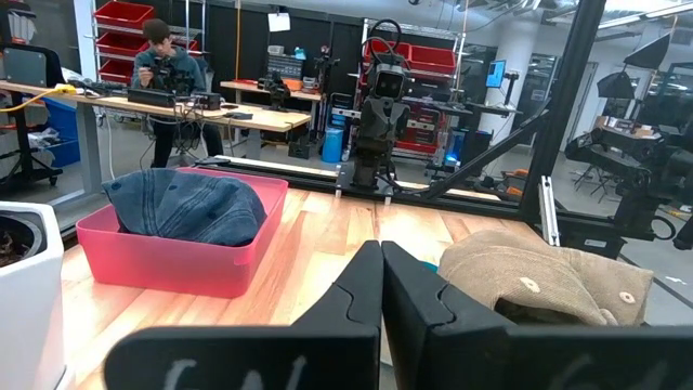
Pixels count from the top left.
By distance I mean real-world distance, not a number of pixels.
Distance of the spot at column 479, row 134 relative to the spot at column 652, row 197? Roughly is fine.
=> Approx. 380 cm.
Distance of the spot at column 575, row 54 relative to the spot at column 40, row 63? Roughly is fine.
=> Approx. 282 cm.
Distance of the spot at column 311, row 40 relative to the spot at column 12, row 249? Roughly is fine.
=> Approx. 526 cm.
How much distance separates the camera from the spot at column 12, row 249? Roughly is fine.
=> Approx. 23 cm.
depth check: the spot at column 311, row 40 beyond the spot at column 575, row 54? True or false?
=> True.
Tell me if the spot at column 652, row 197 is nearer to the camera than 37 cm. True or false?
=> False.
